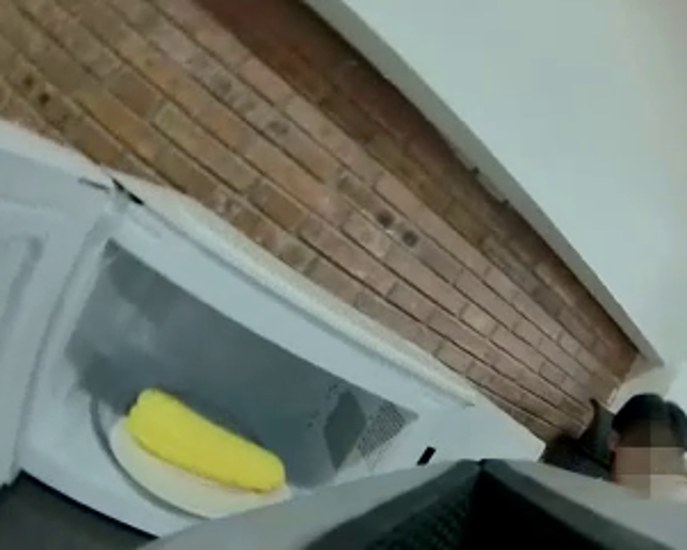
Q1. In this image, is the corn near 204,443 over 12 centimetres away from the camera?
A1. Yes

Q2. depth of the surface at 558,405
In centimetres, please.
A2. 91.0 centimetres

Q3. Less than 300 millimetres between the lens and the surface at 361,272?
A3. No

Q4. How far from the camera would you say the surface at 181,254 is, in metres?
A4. 0.242 metres

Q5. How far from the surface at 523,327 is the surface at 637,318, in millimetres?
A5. 420 millimetres

